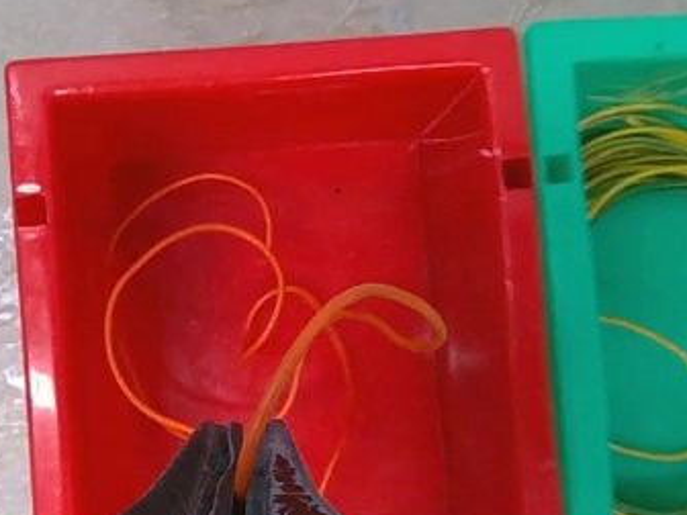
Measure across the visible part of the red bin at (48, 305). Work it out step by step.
True size ≈ 12.0 cm
Opposite edges: (23, 355), (545, 320)
Apparent size = √((545 - 23)² + (355 - 320)²) = 523 px
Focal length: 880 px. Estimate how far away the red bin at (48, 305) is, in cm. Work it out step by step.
Distance = focal length · true size / apparent size = 880 · 12.0 / 523 = 20.2 cm
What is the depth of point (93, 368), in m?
0.218
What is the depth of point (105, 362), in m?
0.229
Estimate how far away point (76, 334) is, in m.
0.207
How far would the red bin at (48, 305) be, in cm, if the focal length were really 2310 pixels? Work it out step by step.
Distance = focal length · true size / apparent size = 2310 · 12.0 / 523 = 53.0 cm
